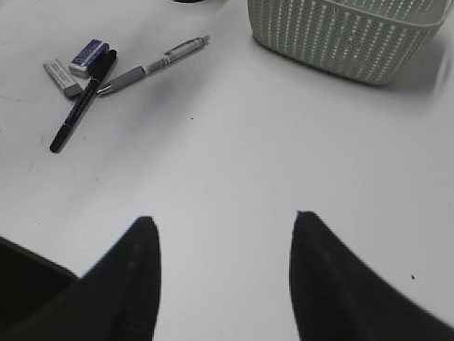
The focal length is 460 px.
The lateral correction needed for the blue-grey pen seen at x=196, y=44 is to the left.
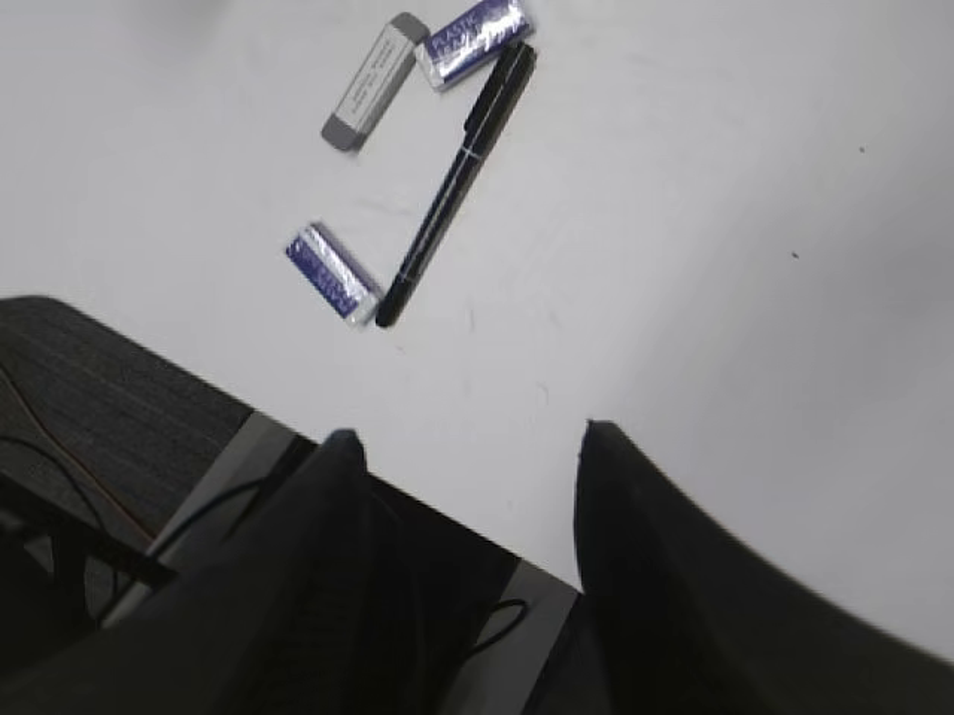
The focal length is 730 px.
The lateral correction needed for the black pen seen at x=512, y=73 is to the right.
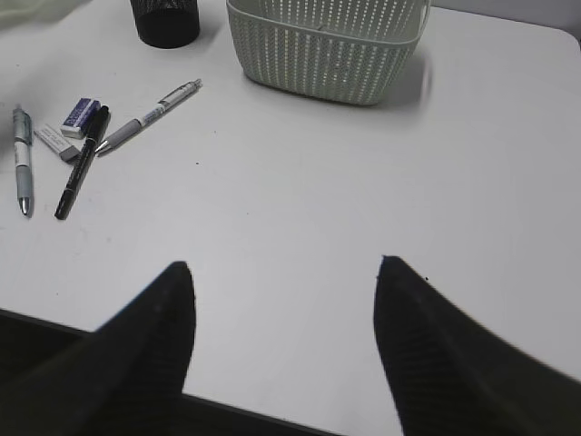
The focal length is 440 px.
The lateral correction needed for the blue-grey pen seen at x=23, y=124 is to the left.
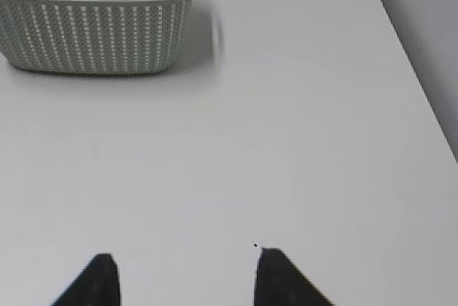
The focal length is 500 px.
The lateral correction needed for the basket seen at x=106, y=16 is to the left.
